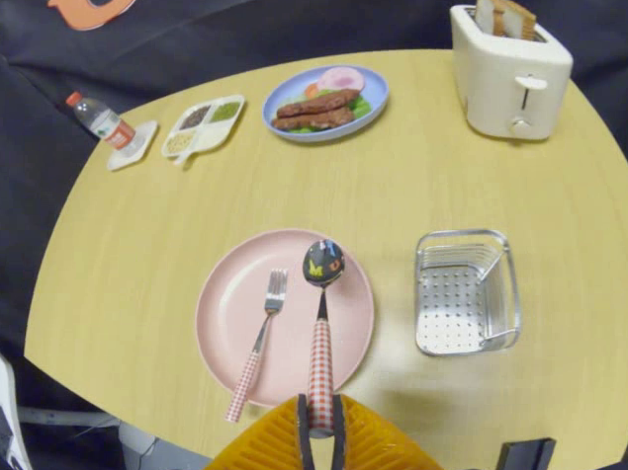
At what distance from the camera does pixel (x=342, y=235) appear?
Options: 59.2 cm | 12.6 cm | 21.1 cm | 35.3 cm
35.3 cm
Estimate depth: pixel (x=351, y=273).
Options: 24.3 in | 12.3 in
12.3 in
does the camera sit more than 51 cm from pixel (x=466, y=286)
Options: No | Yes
No
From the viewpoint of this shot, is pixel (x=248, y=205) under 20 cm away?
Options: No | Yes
No
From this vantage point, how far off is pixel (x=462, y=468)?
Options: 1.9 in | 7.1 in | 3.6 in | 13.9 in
7.1 in
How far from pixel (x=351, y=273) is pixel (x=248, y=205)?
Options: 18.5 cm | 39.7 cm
18.5 cm
